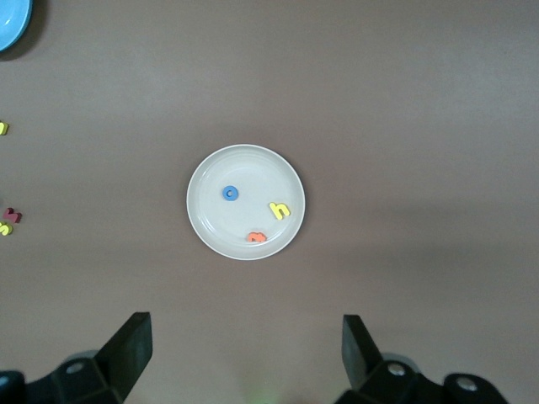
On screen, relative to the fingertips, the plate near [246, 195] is higher.
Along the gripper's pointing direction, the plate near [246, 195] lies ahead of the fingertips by 40.6 centimetres.
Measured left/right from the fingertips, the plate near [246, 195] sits 2.9 centimetres to the left.
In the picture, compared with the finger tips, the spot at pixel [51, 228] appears higher.
